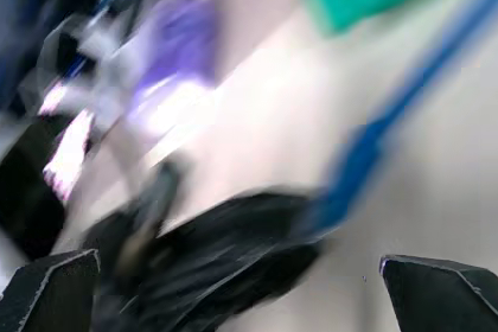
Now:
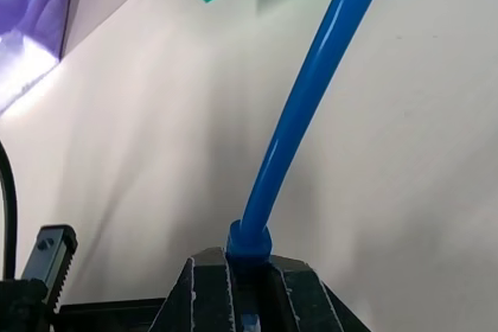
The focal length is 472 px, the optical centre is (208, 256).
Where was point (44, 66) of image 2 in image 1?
[198, 99]
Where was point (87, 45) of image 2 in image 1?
[233, 78]
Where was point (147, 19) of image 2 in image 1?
[284, 52]
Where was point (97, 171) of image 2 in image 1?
[249, 175]
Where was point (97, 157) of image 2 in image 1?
[248, 164]
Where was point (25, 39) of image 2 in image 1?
[184, 79]
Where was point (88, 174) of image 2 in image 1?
[241, 178]
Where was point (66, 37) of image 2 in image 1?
[214, 73]
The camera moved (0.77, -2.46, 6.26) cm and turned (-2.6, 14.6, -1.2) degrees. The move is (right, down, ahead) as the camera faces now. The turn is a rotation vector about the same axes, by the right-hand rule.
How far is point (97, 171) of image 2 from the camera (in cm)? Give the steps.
Match in image 1: (249, 175)
Lens distortion: small
Corrected for the turn = (249, 175) rotated by (2.6, -14.6, 1.2) degrees = (130, 151)
Parallax in x = 130 - 97 = 33 px
Pixels from centre = 130 - 208 = -78 px
Depth = (focal length * move right - pixels from centre * move ahead) / parallax = (472 * 0.77 - (-78) * 6.26) / 33 = (363.44 - (-488.28)) / 33 = 851.72 / 33 = 25.8 cm
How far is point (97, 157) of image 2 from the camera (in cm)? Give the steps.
Match in image 1: (248, 164)
Lens distortion: small
Corrected for the turn = (248, 164) rotated by (2.6, -14.6, 1.2) degrees = (129, 140)
Parallax in x = 129 - 97 = 32 px
Pixels from centre = 129 - 208 = -79 px
Depth = (focal length * move right - pixels from centre * move ahead) / parallax = (472 * 0.77 - (-79) * 6.26) / 32 = (363.44 - (-494.54)) / 32 = 857.98 / 32 = 26.8 cm
